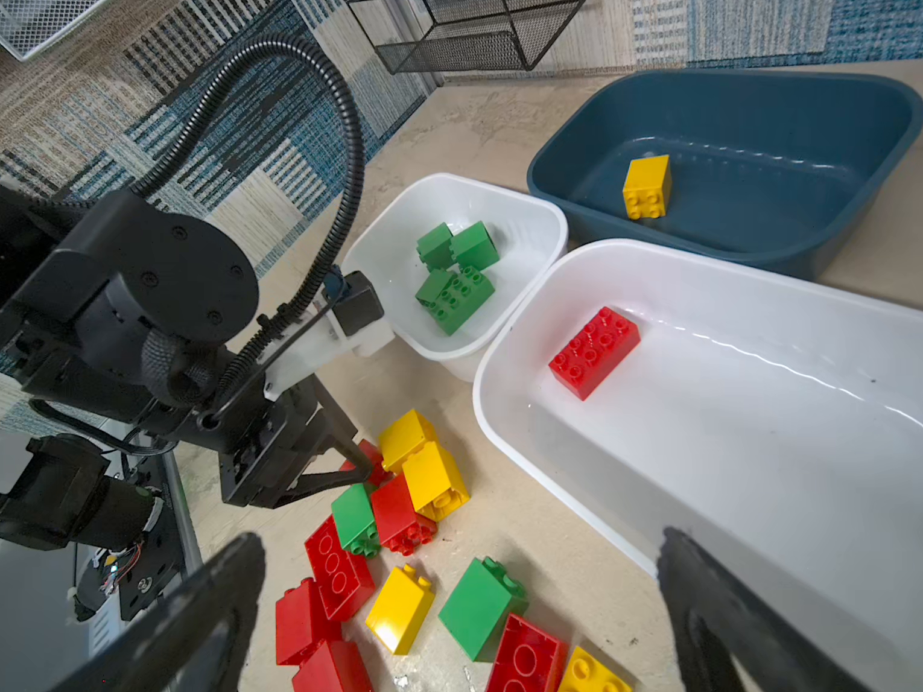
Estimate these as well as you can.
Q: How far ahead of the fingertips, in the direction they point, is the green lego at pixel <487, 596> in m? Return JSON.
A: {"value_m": 0.087}
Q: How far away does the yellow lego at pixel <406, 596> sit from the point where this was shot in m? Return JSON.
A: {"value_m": 0.280}
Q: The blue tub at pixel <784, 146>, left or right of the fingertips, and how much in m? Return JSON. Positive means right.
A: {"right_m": 0.264}
